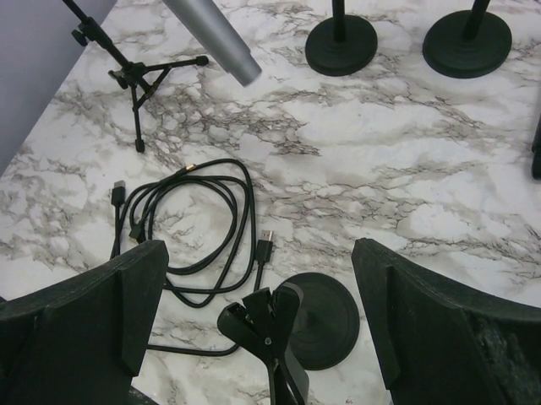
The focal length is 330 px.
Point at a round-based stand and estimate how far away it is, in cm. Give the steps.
Location: (327, 322)
Edges: (320, 273), (327, 367)
Span in the image = √((327 - 320)² + (367 - 273)²) = 94 px
Physical span ≈ 10.4 cm
Depth = focal length · physical span / span in the image = 330 · 10.4 / 94 = 36.5 cm
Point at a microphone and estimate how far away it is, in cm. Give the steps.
Location: (199, 16)
Edges: (203, 45), (228, 22)
Span in the image = √((228 - 203)² + (45 - 22)²) = 34 px
Physical span ≈ 3.1 cm
Depth = focal length · physical span / span in the image = 330 · 3.1 / 34 = 30.1 cm
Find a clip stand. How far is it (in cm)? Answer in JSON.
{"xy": [467, 45], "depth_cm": 44.6}
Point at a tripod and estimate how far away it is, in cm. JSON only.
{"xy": [130, 76], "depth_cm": 51.3}
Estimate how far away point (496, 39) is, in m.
0.439
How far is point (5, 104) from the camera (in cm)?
61.4
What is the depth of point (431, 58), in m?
0.462
